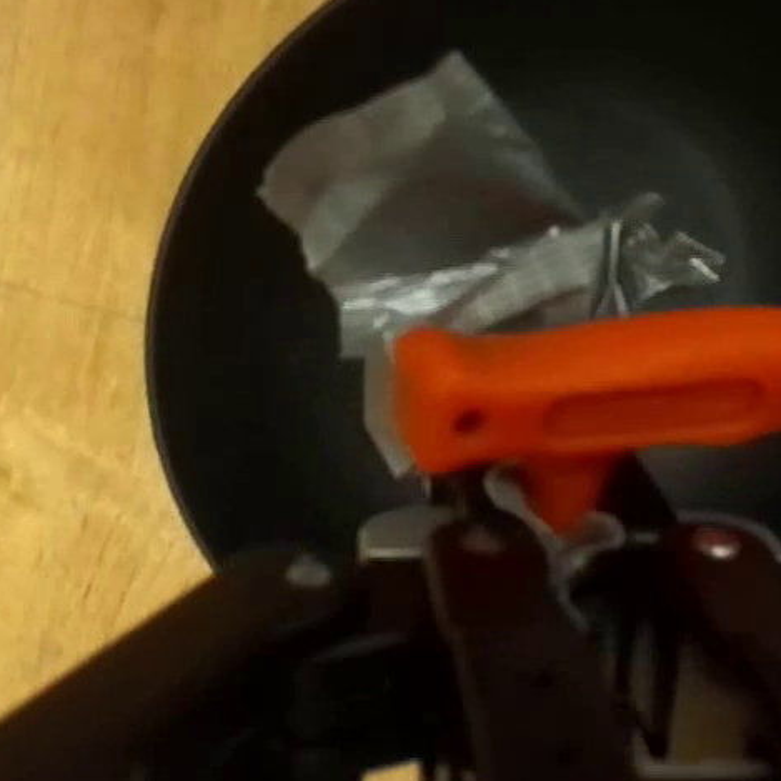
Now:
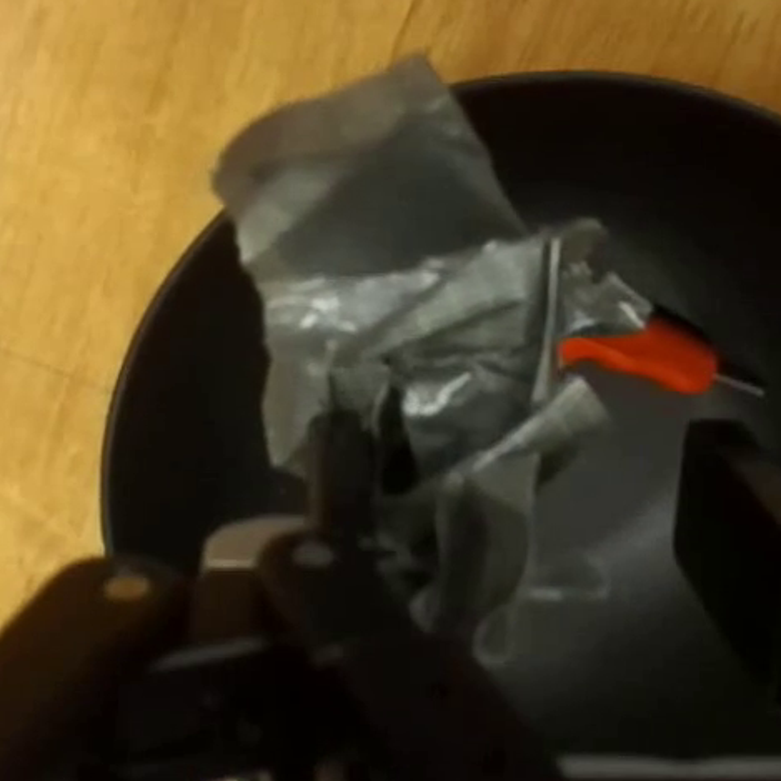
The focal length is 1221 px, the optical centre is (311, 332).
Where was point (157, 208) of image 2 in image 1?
[167, 128]
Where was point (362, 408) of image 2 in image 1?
moved
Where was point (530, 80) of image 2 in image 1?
out of view
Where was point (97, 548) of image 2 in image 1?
[152, 482]
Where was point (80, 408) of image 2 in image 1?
[116, 339]
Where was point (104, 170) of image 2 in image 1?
[110, 96]
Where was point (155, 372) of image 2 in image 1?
[187, 269]
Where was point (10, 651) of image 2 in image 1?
on the gripper
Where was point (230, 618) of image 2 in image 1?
on the gripper
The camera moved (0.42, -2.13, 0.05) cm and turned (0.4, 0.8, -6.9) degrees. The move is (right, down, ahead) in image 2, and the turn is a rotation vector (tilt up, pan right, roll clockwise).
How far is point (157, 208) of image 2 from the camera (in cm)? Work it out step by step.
Same point in image 1: (167, 128)
Lens distortion: small
With the camera's turn undone = (167, 128) rotated by (-0.4, -0.8, 6.9) degrees = (175, 120)
Parallax in y = 120 − 208 = -88 px
Pixels from centre = 120 − 332 = -212 px
Depth = (focal length × move down − pixels from centre × move ahead) / parallax = (1221 × (-2.13) − (-212) × 0.05) / (-88) = (-2600.73 − (-10.6)) / (-88) = -2590.13 / (-88) = 29.4 cm
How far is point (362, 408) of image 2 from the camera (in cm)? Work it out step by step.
Same point in image 1: it moved, so can't triangulate
Estimated depth ≈ 16.0 cm
